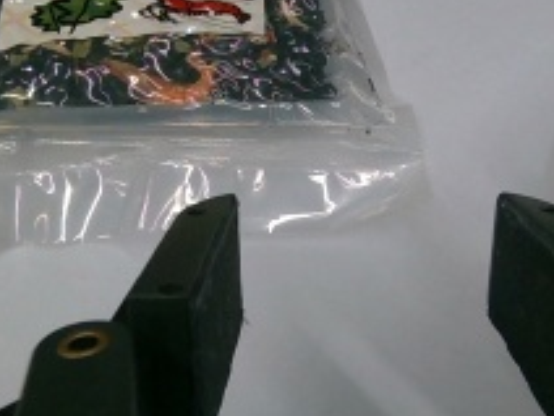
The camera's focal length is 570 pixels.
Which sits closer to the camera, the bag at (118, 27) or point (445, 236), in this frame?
That's point (445, 236).
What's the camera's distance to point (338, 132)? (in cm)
Its depth is about 19.3 cm.
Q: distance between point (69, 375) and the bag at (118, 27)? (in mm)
Just about 172 mm.
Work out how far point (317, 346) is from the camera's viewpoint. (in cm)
Its depth is about 14.9 cm.
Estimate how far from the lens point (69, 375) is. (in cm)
That's 6.3 cm.
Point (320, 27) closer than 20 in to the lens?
Yes.
